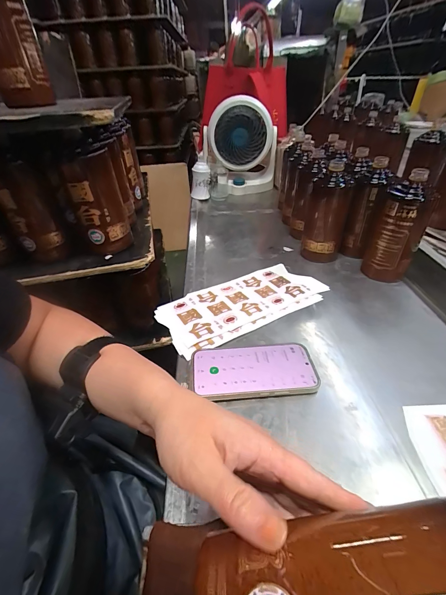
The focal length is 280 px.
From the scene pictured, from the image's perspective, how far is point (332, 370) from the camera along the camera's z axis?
37.4 cm

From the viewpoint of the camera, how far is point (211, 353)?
380mm

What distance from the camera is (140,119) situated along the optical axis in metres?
1.470

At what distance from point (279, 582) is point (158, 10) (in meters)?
1.782

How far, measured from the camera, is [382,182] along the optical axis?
0.519 meters

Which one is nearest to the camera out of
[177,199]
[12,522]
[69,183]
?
[12,522]

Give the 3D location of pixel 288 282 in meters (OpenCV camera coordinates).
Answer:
(0.125, -0.029, 0.536)

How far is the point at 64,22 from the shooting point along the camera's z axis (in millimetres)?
1262

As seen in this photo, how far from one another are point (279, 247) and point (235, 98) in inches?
18.98

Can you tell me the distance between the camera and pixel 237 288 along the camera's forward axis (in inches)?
20.49

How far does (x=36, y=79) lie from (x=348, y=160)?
0.598 m

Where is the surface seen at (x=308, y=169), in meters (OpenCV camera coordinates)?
(0.184, -0.275, 0.602)

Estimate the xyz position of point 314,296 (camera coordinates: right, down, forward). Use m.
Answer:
(0.165, -0.002, 0.505)

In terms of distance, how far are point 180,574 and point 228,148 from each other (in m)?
0.932

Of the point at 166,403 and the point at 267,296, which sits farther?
the point at 267,296

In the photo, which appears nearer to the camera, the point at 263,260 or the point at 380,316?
the point at 380,316

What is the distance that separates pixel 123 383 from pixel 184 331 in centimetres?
17.4

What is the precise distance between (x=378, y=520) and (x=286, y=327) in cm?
29.5

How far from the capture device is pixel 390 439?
0.304 metres

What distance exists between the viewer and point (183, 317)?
445 millimetres

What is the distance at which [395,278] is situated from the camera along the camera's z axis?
52.8cm

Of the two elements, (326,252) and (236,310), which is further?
(326,252)

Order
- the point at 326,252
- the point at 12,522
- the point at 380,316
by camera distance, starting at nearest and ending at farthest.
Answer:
the point at 12,522
the point at 380,316
the point at 326,252
